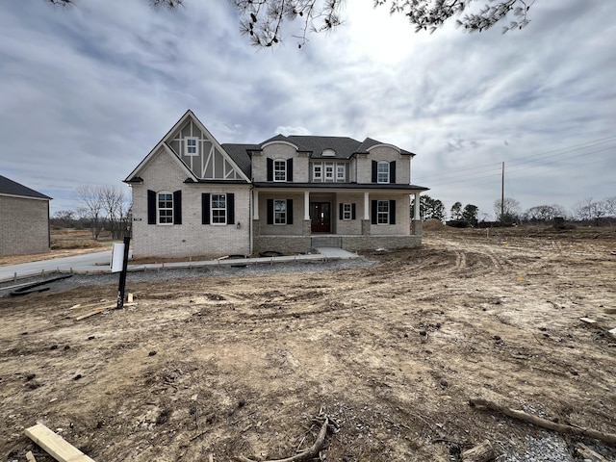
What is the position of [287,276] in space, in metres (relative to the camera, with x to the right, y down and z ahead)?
(-0.81, 1.78, 10.59)

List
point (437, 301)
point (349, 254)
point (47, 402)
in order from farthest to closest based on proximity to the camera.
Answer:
1. point (349, 254)
2. point (437, 301)
3. point (47, 402)

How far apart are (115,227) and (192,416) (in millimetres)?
40492

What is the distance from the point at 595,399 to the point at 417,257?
11903 mm

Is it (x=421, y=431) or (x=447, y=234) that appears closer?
(x=421, y=431)

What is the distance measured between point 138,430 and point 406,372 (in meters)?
3.14

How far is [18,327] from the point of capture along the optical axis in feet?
18.1

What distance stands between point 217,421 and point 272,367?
114 centimetres

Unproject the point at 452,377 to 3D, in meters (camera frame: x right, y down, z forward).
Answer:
(1.88, 1.90, 3.52)

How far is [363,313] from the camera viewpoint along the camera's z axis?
615 centimetres

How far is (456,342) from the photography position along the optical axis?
460 centimetres

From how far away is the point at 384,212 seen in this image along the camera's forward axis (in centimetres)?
1922

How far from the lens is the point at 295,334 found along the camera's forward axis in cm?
500

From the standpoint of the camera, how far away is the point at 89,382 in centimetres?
345

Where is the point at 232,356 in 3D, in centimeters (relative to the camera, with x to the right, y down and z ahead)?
(-115, 192, 414)

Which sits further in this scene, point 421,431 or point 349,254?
point 349,254

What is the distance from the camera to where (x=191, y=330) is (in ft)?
17.0

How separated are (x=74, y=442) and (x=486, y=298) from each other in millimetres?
8345

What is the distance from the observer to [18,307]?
7.07 meters

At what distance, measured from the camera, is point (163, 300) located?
23.9 ft

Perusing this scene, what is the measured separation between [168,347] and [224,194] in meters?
11.3

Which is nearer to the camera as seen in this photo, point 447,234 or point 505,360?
point 505,360

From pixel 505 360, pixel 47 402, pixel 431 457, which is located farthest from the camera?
pixel 505 360
